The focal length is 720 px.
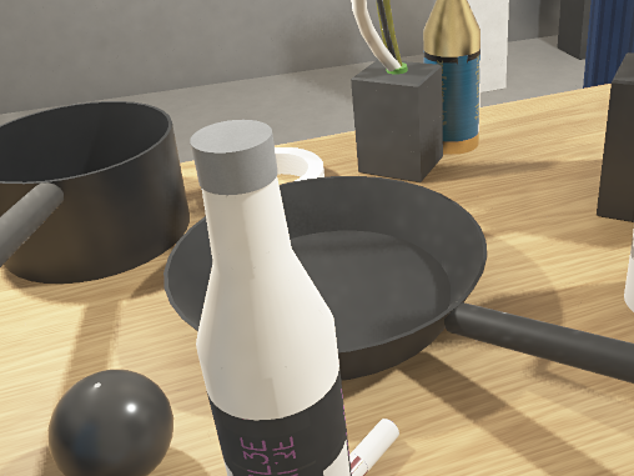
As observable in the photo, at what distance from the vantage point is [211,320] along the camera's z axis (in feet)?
0.984

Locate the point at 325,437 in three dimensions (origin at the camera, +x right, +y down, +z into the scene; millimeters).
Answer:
(4, 89, 325)

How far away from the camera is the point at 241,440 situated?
31.8 cm

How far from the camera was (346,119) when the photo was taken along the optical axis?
9.231ft

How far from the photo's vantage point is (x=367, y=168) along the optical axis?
0.737 metres

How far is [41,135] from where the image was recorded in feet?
2.343

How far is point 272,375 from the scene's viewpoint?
0.295 metres

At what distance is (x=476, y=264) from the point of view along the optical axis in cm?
52.2

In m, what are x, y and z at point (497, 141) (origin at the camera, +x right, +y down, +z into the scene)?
(0.200, -0.107, 0.781)

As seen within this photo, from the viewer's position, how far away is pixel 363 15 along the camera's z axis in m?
0.624

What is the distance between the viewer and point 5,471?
18.00 inches

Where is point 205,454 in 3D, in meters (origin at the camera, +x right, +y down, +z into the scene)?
(-0.066, 0.130, 0.448)
